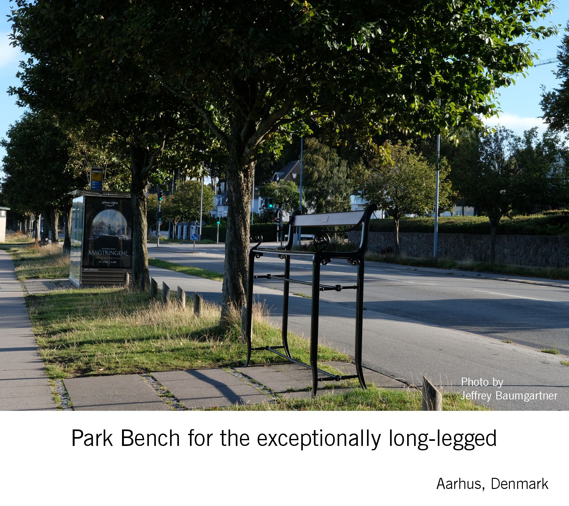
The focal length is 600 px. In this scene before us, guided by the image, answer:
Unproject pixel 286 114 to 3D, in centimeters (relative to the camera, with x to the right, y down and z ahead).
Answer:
(3, -217, 947)

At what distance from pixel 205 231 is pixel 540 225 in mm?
51106

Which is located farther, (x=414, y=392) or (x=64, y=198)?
(x=64, y=198)

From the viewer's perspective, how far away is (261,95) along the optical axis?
8539mm

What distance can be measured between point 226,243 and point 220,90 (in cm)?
222

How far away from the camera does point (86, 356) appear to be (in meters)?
7.11

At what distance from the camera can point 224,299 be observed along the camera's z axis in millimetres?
8766

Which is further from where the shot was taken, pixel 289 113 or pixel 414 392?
pixel 289 113

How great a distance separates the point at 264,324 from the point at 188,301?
3078 mm

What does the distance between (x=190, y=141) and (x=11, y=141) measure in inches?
939

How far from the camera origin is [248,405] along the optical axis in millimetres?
5137

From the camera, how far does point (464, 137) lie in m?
28.5

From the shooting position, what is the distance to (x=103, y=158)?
926 inches

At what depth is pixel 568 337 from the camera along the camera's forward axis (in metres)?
9.90

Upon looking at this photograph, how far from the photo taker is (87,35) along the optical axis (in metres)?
8.88

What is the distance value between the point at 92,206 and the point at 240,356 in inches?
417

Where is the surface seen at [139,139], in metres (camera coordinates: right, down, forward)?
(-3.12, -2.44, 13.01)

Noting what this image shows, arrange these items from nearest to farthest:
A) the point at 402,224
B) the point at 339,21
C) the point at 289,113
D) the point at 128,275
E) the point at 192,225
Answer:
the point at 339,21 → the point at 289,113 → the point at 128,275 → the point at 402,224 → the point at 192,225

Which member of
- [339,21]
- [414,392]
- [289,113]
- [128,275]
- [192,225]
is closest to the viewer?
[414,392]

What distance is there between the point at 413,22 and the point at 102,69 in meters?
5.01

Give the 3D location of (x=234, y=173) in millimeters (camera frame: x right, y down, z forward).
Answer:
(-723, -1160, 8766)

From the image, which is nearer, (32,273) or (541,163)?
(32,273)

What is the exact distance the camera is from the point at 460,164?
1101 inches
